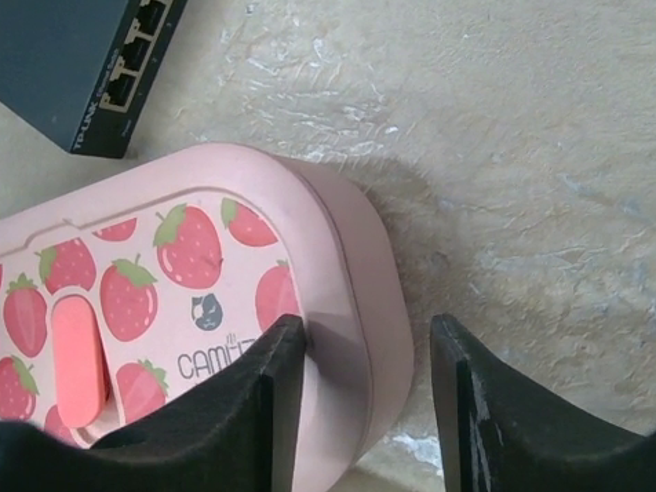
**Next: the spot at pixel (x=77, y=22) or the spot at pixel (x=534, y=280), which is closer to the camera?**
spot at pixel (x=534, y=280)

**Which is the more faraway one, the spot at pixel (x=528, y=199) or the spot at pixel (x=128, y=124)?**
spot at pixel (x=128, y=124)

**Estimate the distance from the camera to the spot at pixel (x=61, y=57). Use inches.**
8.9

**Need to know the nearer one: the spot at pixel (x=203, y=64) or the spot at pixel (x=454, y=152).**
spot at pixel (x=454, y=152)

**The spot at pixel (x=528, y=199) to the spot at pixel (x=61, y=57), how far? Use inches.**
6.9

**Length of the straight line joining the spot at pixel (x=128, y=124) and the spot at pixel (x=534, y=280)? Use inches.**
6.5

